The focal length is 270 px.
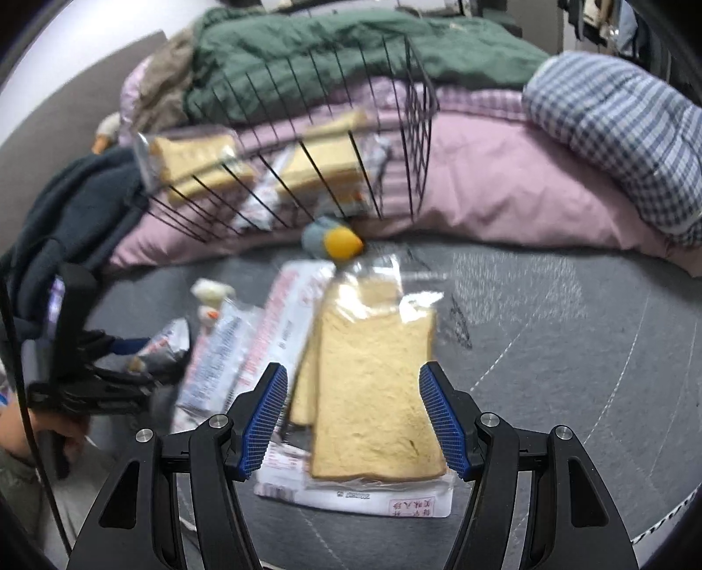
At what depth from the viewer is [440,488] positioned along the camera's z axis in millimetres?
141

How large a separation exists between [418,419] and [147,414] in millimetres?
273

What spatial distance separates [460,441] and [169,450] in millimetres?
89

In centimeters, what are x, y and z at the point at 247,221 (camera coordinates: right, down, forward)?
(-11.1, -7.7, 26.2)

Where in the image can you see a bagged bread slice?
[373,395]

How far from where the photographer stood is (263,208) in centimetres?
25.3

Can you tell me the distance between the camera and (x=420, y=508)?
0.138m

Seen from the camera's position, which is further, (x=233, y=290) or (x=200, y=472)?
(x=233, y=290)

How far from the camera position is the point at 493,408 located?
0.541ft

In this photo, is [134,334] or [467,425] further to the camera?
[134,334]

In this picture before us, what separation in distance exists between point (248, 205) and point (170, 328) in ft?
0.514

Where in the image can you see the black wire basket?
(413, 132)

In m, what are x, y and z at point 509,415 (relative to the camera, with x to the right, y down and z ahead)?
(0.114, 0.088, 0.159)

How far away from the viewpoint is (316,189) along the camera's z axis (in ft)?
0.733

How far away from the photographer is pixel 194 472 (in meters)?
0.049

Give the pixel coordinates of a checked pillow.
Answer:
(614, 132)

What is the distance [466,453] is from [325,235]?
204 mm

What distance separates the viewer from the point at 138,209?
0.317 metres

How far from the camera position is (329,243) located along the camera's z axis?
0.233m

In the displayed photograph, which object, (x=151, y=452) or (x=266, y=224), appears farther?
(x=266, y=224)
